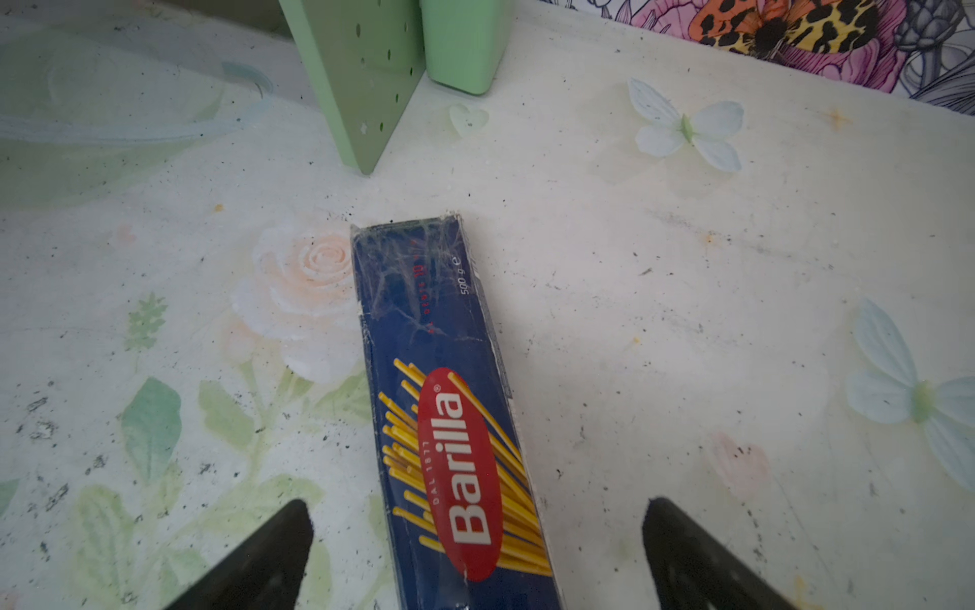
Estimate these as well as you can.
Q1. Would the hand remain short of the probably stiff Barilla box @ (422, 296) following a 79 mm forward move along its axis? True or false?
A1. true

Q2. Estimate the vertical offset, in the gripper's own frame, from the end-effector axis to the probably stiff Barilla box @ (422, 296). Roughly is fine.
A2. 17 mm up

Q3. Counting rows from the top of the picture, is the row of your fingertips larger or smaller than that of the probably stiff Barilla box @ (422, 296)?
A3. larger

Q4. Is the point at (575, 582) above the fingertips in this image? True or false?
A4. false

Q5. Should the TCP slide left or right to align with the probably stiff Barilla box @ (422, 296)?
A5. left

